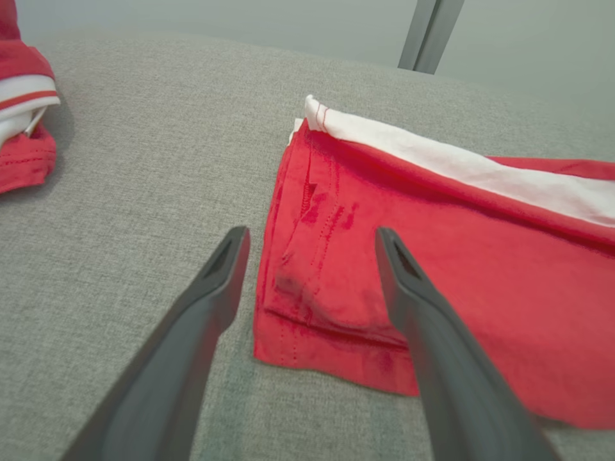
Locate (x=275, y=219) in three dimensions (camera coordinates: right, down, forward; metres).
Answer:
(-0.017, -0.006, 0.164)

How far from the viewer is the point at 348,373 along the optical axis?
0.414 feet

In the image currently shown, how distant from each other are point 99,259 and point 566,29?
0.768m

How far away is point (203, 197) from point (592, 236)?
0.219 meters

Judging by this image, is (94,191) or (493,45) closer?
(94,191)

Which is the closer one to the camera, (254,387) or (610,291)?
(254,387)

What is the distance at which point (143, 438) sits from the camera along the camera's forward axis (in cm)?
5.3

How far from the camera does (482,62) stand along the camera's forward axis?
0.584 m

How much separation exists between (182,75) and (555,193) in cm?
28.4

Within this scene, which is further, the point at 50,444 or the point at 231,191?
the point at 231,191

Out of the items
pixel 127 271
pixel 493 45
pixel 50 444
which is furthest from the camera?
pixel 493 45

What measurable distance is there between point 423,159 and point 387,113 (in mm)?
80

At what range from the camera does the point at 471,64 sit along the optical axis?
0.591 m

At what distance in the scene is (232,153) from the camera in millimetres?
196

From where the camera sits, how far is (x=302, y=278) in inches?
5.52

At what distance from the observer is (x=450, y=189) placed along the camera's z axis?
17.9 cm

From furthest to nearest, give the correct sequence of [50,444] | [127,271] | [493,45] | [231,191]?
[493,45] → [231,191] → [127,271] → [50,444]

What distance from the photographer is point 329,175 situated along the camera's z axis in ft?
0.609

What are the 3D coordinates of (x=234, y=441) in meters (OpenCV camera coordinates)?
(-0.026, 0.075, 0.111)

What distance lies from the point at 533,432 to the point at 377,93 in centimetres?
26.8

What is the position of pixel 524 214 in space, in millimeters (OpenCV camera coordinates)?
(124, -9, 178)

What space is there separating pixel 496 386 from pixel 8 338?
0.551 ft

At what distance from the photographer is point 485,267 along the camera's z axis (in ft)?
0.526
